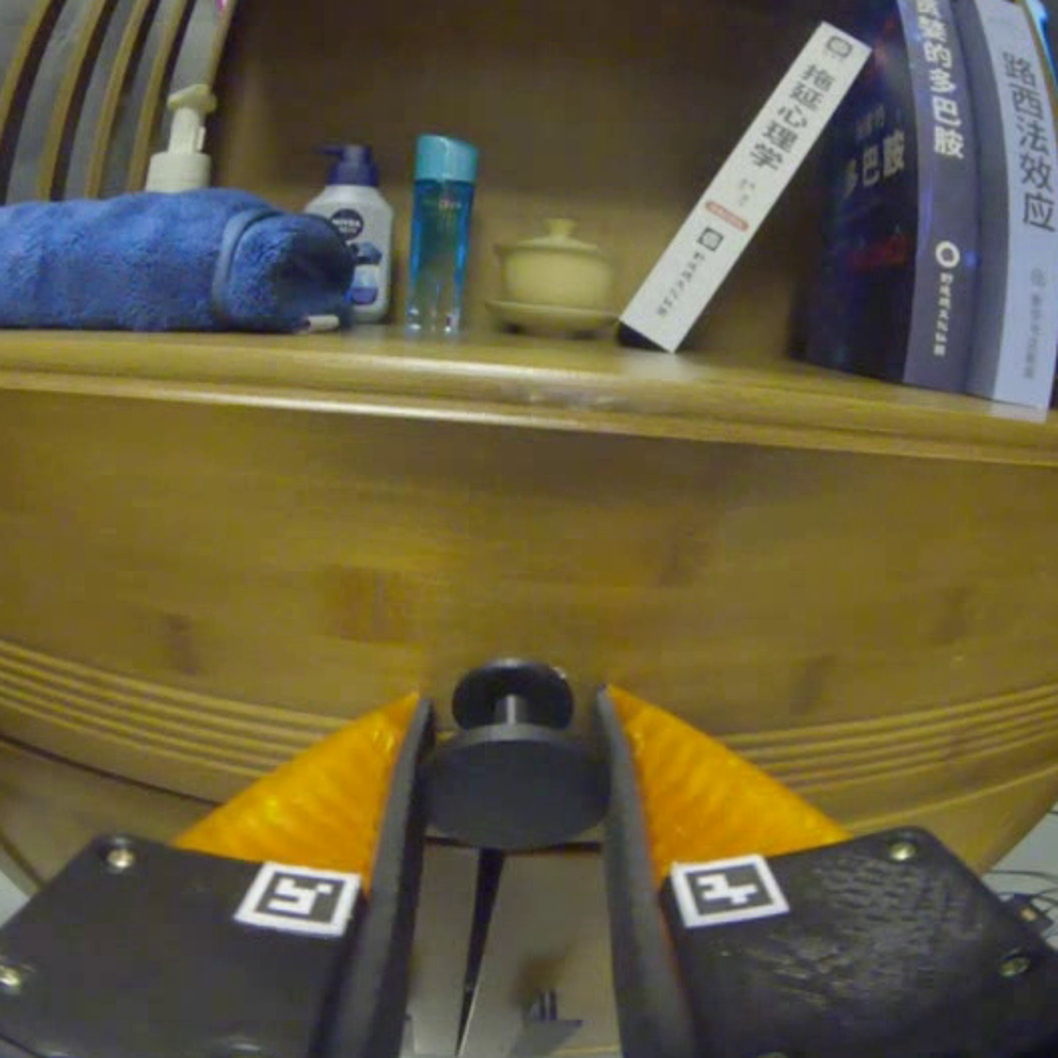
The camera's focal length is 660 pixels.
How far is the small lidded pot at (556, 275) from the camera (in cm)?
40.7
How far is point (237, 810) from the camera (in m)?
0.088
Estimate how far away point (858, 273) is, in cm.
33.1
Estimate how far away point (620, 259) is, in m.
0.488
